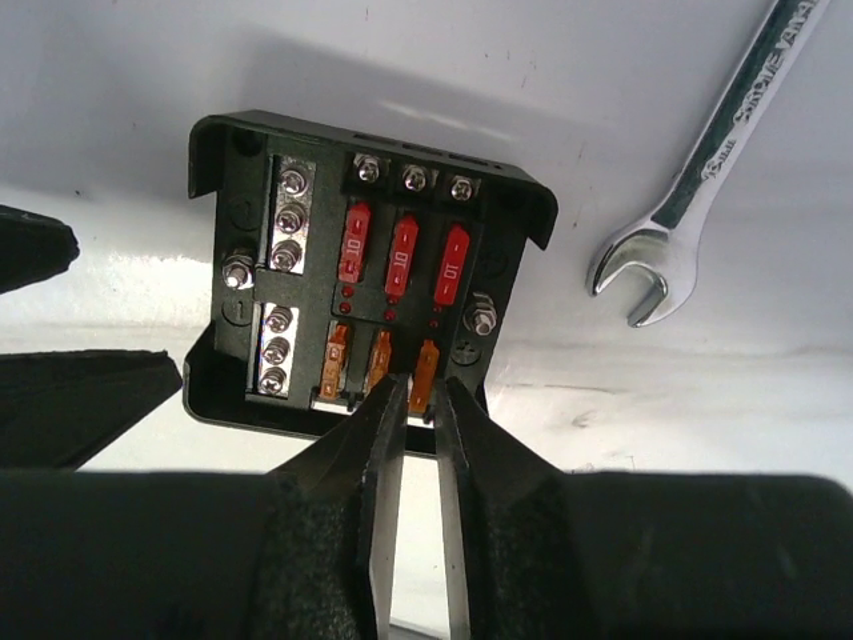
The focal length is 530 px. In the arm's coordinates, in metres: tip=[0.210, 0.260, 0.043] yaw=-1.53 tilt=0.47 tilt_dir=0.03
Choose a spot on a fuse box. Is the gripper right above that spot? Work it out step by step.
Fuse box: at (368, 252)
Where the gripper would land: (410, 382)
Gap right in the image ≈ -0.010 m
Gap up in the image ≈ 0.038 m
Image right, in the arm's axes = (cos(yaw), sin(yaw)) = (cos(-1.53), sin(-1.53)) = (0.041, -0.999)
Image up, in the arm's axes = (-sin(yaw), cos(yaw)) = (0.999, 0.041)
Move = gap right * image right + gap up * image up = -0.010 * (0.041, -0.999) + 0.038 * (0.999, 0.041) = (0.038, 0.012) m
New position = tip + move = (0.210, 0.260) + (0.038, 0.012) = (0.248, 0.272) m
Distance to move = sqrt(0.038^2 + 0.012^2) = 0.040 m
Lined up (within 0.02 m)? 0.040 >= 0.02, so no
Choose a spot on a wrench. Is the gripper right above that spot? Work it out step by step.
Wrench: at (659, 246)
Where the gripper would land: (410, 382)
Gap right in the image ≈ 0.076 m
Gap up in the image ≈ 0.033 m
Image right, in the arm's axes = (cos(yaw), sin(yaw)) = (cos(-1.53), sin(-1.53)) = (0.041, -0.999)
Image up, in the arm's axes = (-sin(yaw), cos(yaw)) = (0.999, 0.041)
Move = gap right * image right + gap up * image up = 0.076 * (0.041, -0.999) + 0.033 * (0.999, 0.041) = (0.036, -0.075) m
New position = tip + move = (0.210, 0.260) + (0.036, -0.075) = (0.246, 0.185) m
Distance to move = sqrt(0.036^2 + (-0.075)^2) = 0.083 m
Lined up (within 0.02 m)? 0.083 >= 0.02, so no
